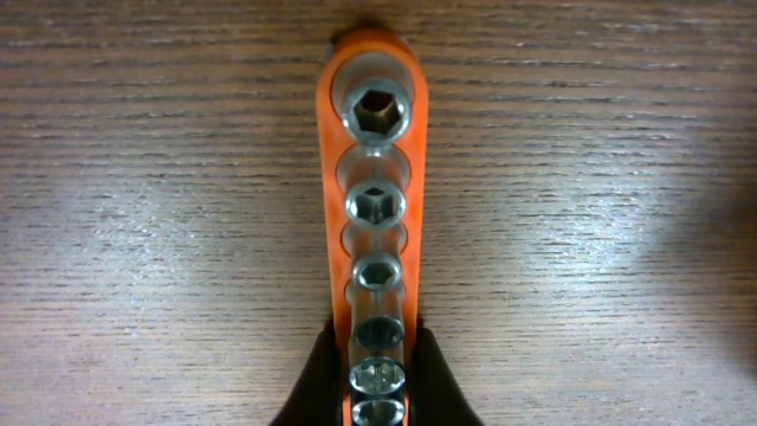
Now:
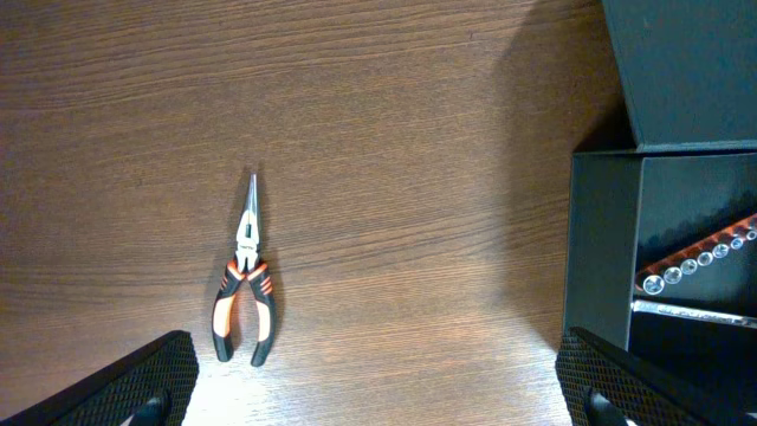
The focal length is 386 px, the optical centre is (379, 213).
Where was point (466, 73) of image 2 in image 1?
out of view
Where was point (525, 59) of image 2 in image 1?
out of view
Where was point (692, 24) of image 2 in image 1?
out of view
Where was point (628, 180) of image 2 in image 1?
out of view
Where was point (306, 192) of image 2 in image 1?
out of view
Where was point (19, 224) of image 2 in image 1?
out of view
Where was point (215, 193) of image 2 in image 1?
out of view
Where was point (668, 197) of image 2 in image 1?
out of view
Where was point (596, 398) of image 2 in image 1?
on the gripper
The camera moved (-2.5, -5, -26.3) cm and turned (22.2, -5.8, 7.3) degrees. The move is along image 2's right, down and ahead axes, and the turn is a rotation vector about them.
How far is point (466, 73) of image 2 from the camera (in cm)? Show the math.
Match in image 1: out of view, so can't triangulate
Estimated depth ≈ 30.2 cm
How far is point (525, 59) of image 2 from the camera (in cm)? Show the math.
Match in image 1: out of view, so can't triangulate
Estimated depth ≈ 30.0 cm
